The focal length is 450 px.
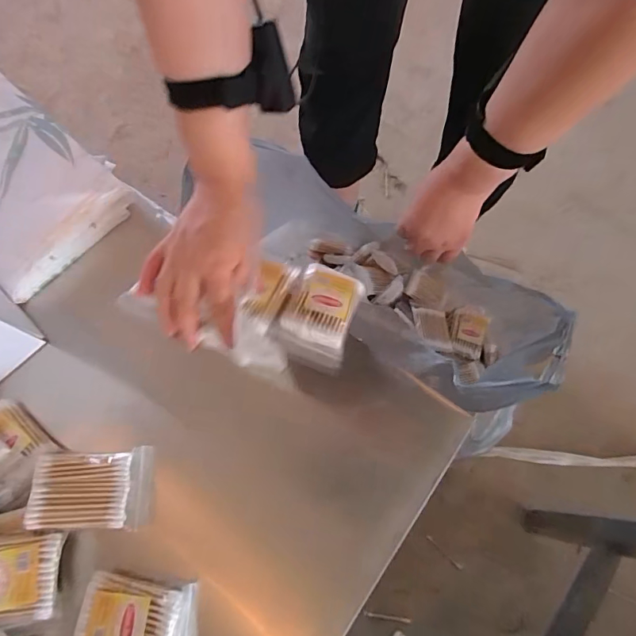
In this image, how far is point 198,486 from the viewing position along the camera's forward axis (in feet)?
2.26

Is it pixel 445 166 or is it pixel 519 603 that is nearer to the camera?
pixel 445 166

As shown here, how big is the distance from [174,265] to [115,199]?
0.435 ft

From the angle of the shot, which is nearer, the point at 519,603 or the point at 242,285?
the point at 242,285

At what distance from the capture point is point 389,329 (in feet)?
1.86

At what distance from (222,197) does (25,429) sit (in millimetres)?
261

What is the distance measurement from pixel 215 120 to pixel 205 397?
499 millimetres

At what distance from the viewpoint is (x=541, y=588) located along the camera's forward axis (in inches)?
26.77

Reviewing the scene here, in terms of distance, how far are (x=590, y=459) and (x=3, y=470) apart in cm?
82.9

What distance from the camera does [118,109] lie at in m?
1.08

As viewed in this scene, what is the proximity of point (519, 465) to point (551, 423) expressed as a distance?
95mm

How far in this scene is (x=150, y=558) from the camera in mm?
614

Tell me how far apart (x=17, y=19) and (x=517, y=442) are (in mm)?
1651

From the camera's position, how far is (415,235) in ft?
1.60

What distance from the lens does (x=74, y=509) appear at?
350 millimetres

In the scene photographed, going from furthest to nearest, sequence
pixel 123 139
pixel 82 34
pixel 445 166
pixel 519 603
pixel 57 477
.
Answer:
pixel 82 34 > pixel 123 139 > pixel 519 603 > pixel 445 166 > pixel 57 477

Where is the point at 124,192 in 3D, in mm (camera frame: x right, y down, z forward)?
(-199, -129, 457)

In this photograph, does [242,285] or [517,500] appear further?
[517,500]

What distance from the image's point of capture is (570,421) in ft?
2.64

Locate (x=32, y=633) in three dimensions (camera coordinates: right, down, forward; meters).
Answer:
(-0.225, 0.248, 0.350)

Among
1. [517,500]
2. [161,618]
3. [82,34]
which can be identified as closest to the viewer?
[161,618]

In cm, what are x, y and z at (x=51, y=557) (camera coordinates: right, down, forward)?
(-20.1, 18.0, 33.5)

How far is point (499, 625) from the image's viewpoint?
666mm
